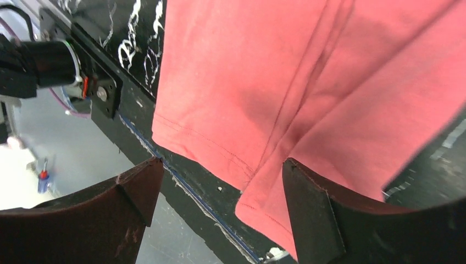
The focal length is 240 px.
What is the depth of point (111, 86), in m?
0.316
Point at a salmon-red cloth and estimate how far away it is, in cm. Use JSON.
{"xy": [321, 82], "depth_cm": 16.1}
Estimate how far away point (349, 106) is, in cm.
15.2
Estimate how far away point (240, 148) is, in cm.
22.2
